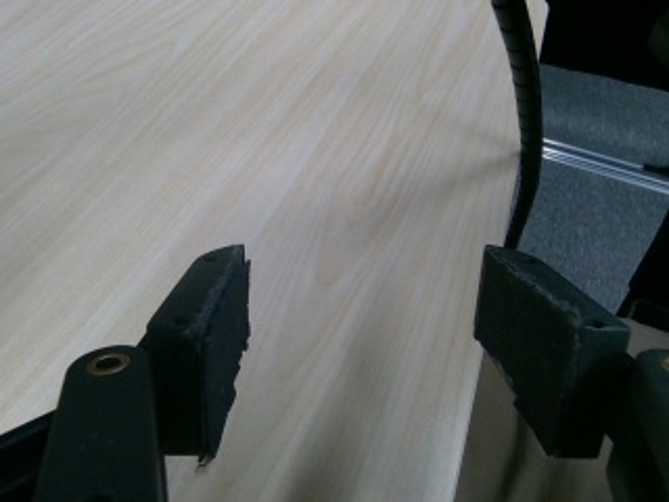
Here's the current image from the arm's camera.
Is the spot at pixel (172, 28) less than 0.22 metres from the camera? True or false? false
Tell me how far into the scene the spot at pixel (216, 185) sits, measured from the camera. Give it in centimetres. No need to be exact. 22 centimetres
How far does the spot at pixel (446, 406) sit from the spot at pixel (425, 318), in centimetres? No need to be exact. 4 centimetres
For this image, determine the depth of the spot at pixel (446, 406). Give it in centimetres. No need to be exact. 16 centimetres
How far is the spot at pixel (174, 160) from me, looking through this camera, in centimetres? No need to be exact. 23 centimetres
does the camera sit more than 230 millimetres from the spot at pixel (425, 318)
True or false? false
